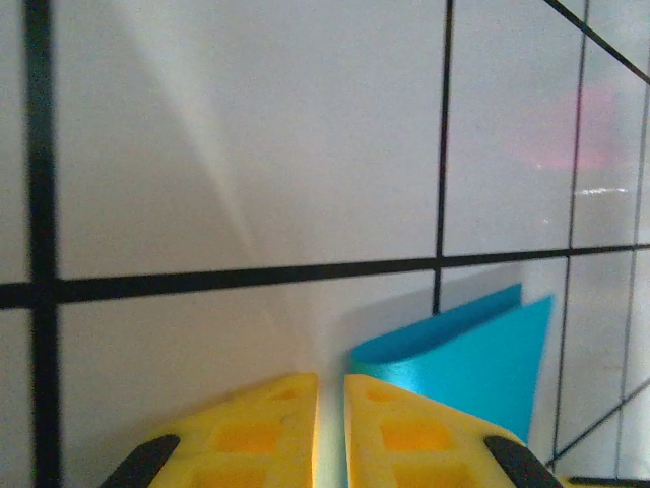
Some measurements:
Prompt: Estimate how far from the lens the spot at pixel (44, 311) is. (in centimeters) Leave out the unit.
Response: 6.2

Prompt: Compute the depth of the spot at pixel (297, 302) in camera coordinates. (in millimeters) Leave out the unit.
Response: 92

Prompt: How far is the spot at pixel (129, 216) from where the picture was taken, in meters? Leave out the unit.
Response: 0.069

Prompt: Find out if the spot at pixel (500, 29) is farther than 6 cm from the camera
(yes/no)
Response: yes

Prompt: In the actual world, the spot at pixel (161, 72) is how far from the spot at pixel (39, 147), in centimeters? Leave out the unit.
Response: 2.4

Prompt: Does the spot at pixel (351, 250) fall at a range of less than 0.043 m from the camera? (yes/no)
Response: no

